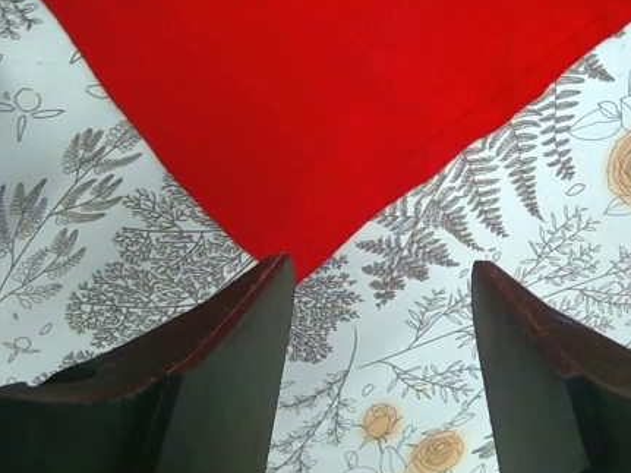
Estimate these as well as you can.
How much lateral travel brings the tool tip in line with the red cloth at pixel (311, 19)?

left: 1.0 in

